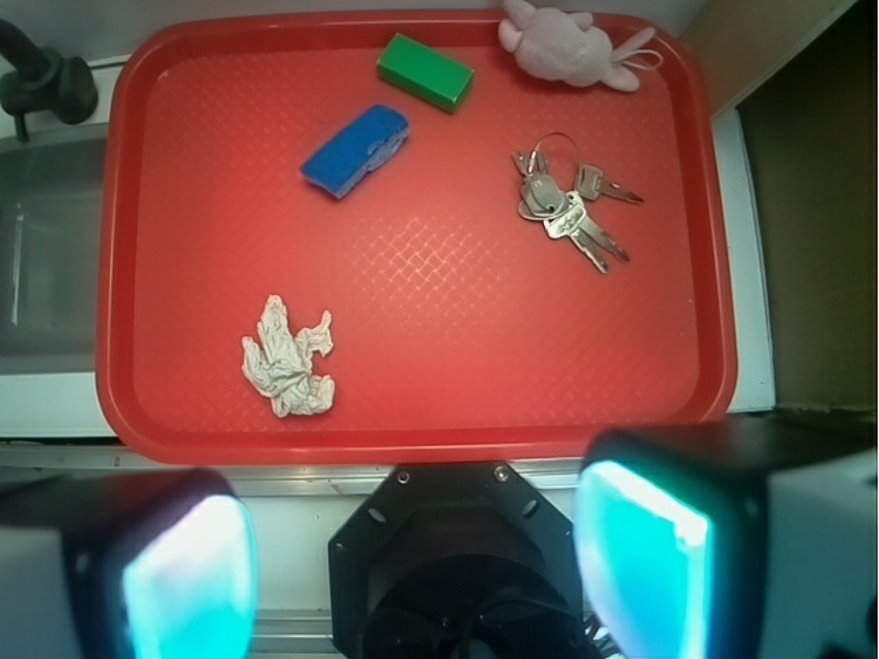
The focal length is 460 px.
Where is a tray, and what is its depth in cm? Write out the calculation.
Location: (414, 426)
Opposite edges: (101, 241), (722, 232)
Apparent size = √((722 - 101)² + (241 - 232)²) = 621 px
True size ≈ 40.8 cm
Depth = focal length × true size / apparent size = 460 × 40.8 / 621 = 30.2 cm
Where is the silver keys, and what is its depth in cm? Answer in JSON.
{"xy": [566, 207], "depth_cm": 30.2}
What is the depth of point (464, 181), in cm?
30.4
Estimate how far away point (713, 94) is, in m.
0.292
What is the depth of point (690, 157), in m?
0.302
